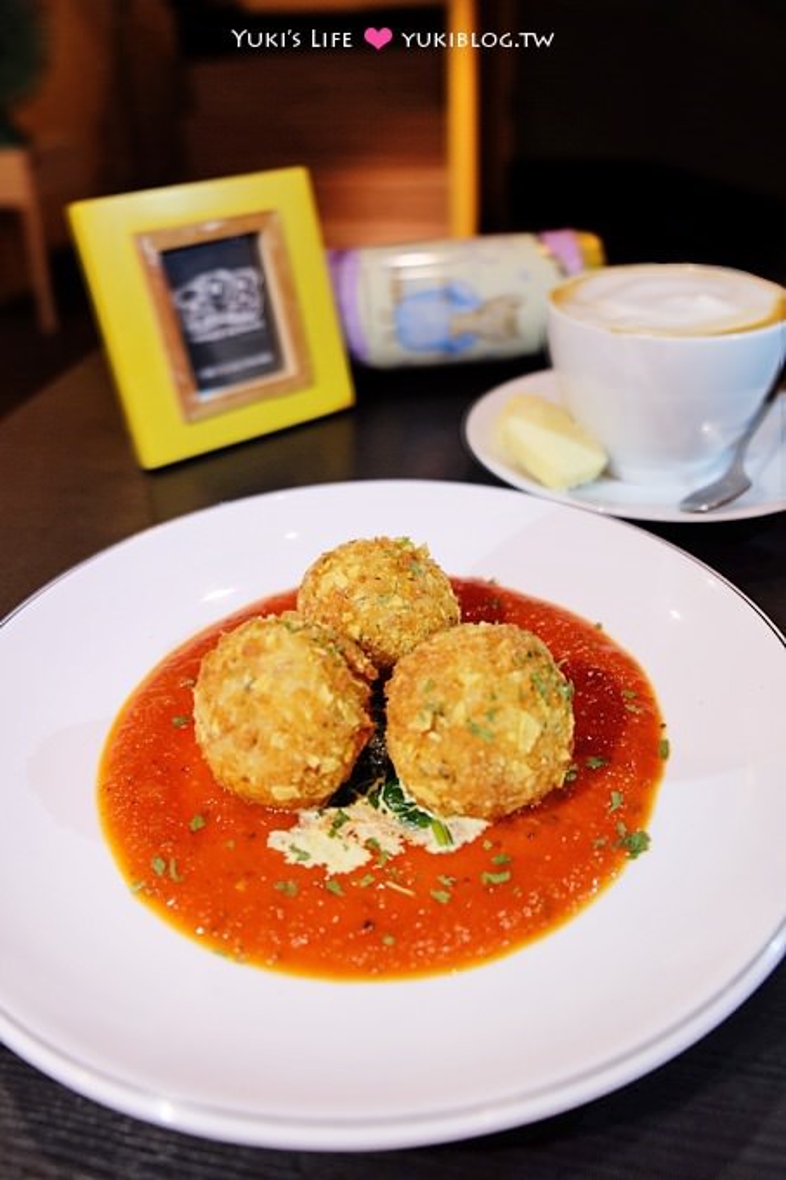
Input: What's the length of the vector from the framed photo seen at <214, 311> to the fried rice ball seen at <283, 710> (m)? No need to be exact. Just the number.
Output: 0.32
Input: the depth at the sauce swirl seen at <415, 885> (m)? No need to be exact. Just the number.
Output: 0.44
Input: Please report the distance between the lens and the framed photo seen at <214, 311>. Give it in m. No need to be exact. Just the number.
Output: 0.72
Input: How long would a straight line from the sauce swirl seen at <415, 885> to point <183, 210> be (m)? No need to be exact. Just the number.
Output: 0.39
